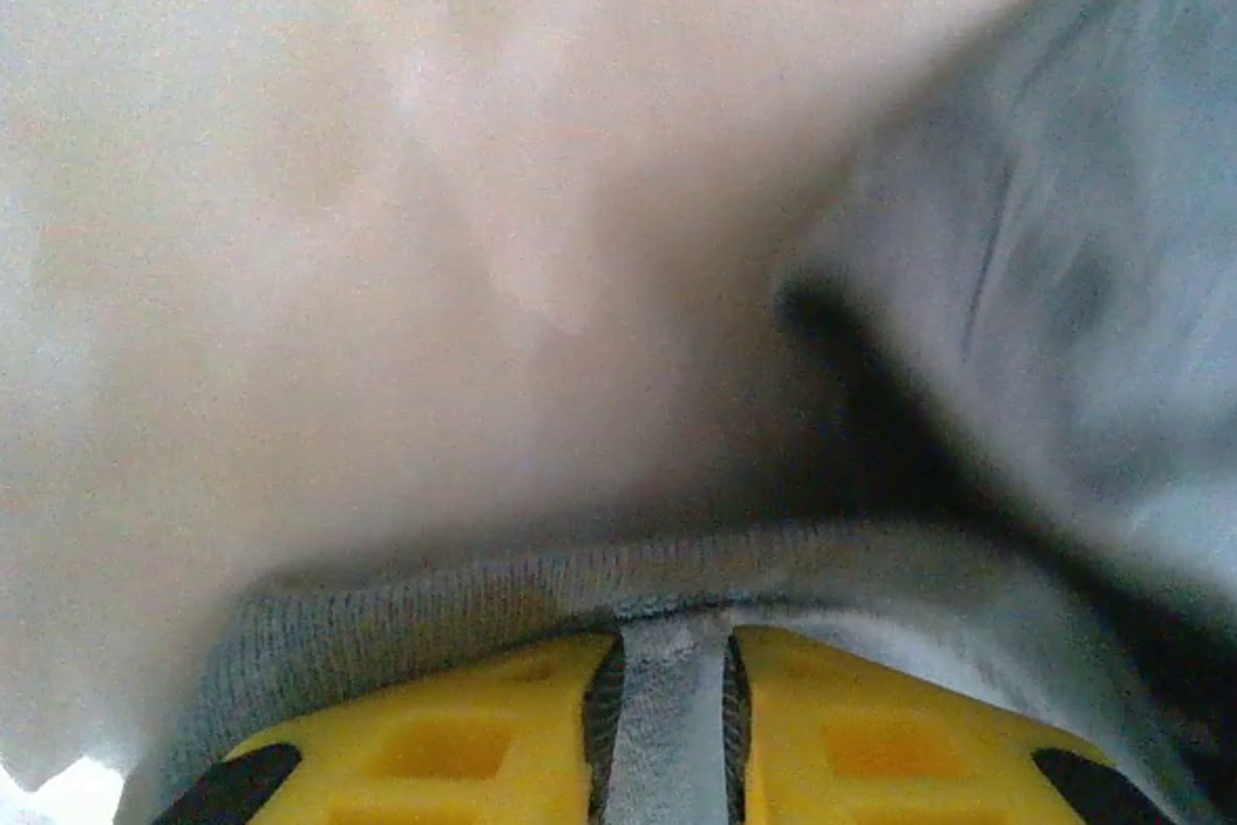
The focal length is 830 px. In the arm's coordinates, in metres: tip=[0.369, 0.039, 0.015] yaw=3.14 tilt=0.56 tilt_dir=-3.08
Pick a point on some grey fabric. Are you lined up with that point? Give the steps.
Grey fabric: pixel (666, 692)
Where the gripper would land: (663, 663)
Gap right in the picture ≈ -0.001 m
Gap up in the picture ≈ -0.002 m
Picture right, in the arm's axes = (cos(yaw), sin(yaw)) = (cos(3.14), sin(3.14)) = (-1.000, 0.002)
Picture up, in the arm's axes = (-sin(yaw), cos(yaw)) = (-0.002, -1.000)
Move = gap right × picture right + gap up × picture up = -0.001 × (-1.000, 0.002) + (-0.002) × (-0.002, -1.000) = (0.001, 0.002) m
New position = tip + move = (0.369, 0.039) + (0.001, 0.002) = (0.370, 0.041) m
Distance to move = √(0.001² + 0.002²) = 0.002 m
Lined up (within 0.02 m)? 0.002 < 0.02, so yes
